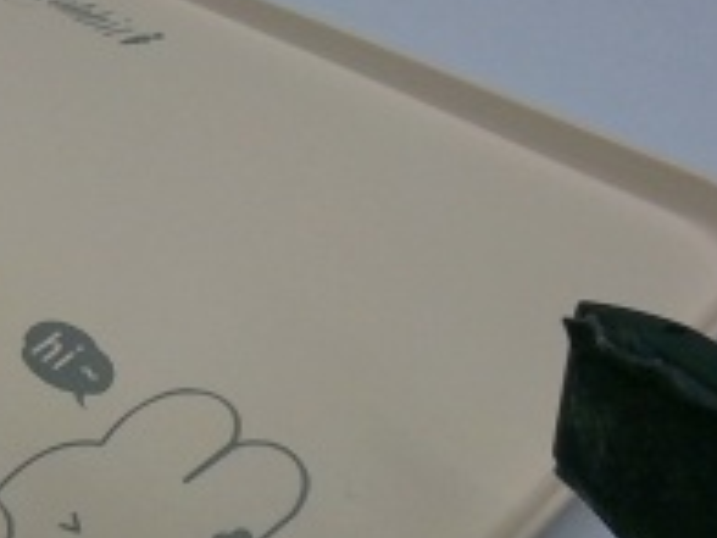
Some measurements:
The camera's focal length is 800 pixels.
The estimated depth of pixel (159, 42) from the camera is 14 inches.
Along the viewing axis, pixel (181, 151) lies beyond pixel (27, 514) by 5 inches.
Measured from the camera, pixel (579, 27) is 15 inches away.
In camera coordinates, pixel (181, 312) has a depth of 9 inches.
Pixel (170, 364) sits 8 inches from the camera.
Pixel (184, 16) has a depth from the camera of 15 inches.
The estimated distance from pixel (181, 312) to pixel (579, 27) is 10 inches.
